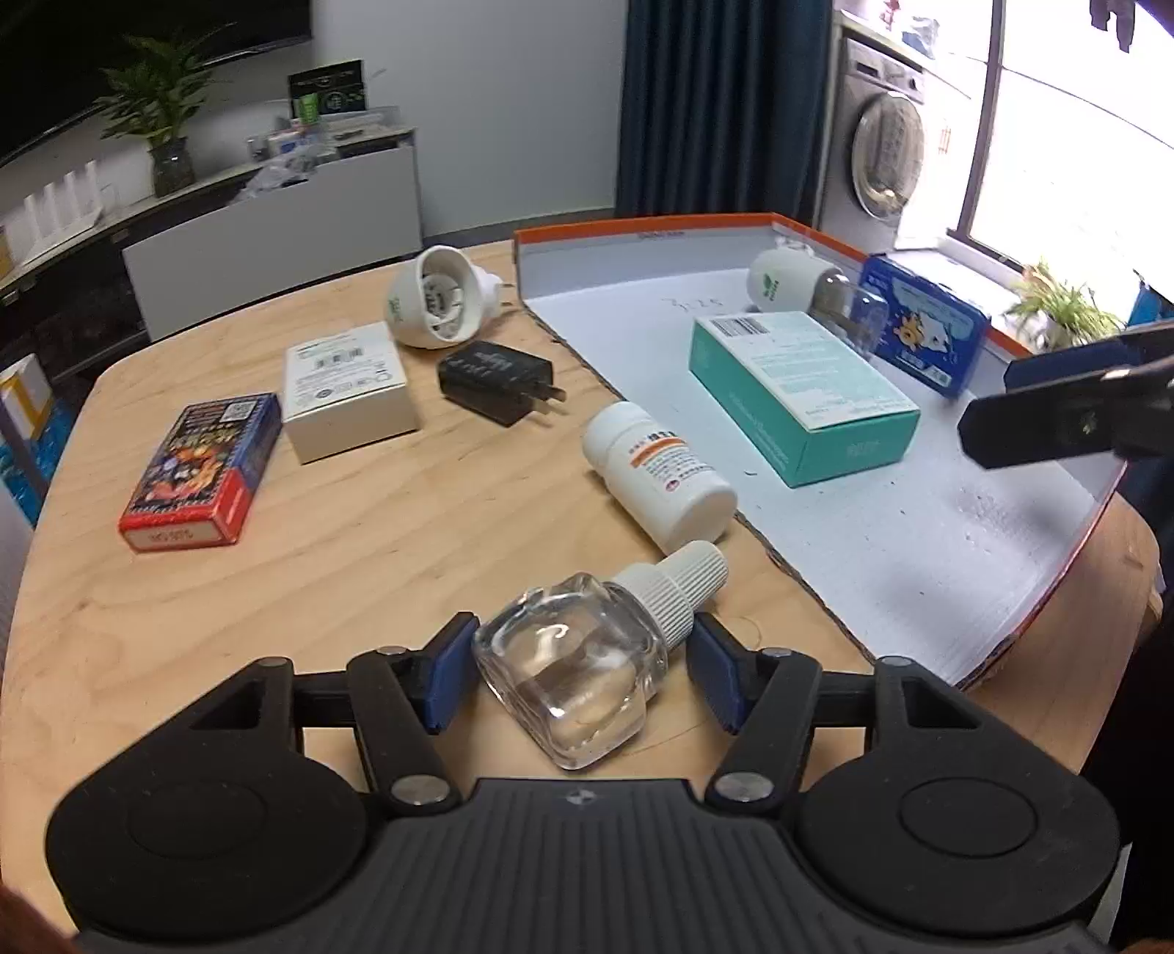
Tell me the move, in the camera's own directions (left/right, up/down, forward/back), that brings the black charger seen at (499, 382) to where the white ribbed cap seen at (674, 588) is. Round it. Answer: Right 6 cm, then down 7 cm, then back 10 cm
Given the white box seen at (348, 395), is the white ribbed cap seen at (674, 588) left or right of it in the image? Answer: Right
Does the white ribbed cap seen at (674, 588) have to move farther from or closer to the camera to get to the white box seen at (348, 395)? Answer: Farther
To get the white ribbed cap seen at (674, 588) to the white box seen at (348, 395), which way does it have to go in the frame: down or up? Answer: Up
